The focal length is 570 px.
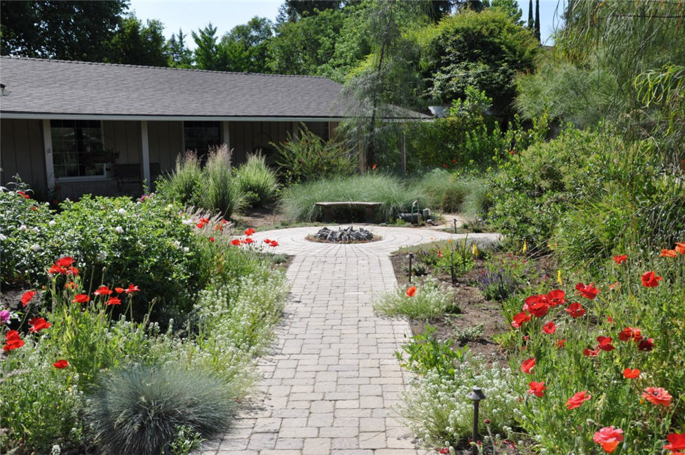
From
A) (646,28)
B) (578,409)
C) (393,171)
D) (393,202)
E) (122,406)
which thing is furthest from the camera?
(393,171)

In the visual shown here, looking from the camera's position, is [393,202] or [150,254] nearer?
[150,254]

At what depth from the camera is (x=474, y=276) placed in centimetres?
687

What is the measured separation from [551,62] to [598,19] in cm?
1330

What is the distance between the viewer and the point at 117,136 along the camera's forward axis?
54.6 ft

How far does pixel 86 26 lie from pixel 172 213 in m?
26.2

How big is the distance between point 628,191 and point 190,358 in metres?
4.38

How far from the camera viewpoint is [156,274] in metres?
5.09

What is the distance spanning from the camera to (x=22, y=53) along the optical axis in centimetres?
2766

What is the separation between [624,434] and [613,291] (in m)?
2.15

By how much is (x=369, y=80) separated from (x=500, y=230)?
9.27m

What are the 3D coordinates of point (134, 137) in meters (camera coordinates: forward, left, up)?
(16.98, 6.15, 2.66)

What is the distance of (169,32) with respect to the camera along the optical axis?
44.1 metres

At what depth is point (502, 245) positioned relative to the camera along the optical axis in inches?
311

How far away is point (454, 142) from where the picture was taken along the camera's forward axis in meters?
18.6

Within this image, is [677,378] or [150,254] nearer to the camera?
[677,378]

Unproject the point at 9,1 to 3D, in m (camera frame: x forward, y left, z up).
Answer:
(25.47, 14.73, 9.99)

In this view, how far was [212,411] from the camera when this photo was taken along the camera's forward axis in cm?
341

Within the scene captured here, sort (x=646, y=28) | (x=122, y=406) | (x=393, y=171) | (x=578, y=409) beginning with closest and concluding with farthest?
1. (x=578, y=409)
2. (x=122, y=406)
3. (x=646, y=28)
4. (x=393, y=171)

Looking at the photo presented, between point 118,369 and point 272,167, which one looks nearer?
point 118,369

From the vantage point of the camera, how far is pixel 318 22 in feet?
115

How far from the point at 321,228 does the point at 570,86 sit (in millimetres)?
8530

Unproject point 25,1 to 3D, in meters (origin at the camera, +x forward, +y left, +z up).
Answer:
(25.94, 14.32, 10.21)
